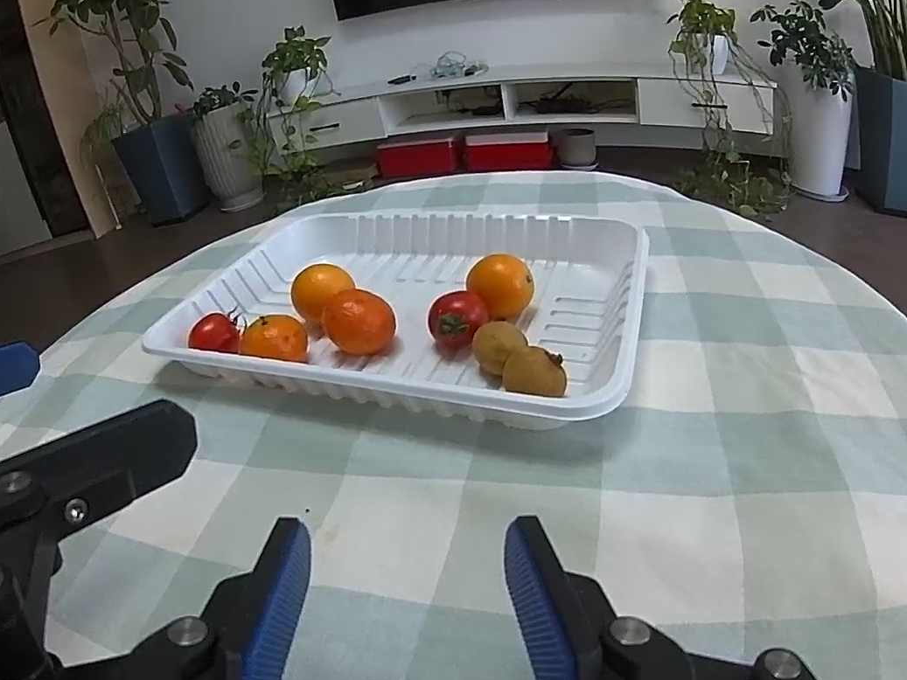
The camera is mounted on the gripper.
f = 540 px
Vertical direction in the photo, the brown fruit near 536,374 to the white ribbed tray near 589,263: up.
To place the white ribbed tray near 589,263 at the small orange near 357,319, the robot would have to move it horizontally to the left in the image.
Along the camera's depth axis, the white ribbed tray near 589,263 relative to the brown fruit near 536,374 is farther.
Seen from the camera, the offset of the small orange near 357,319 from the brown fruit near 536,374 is 8 centimeters left, 3 centimeters up and 5 centimeters forward.
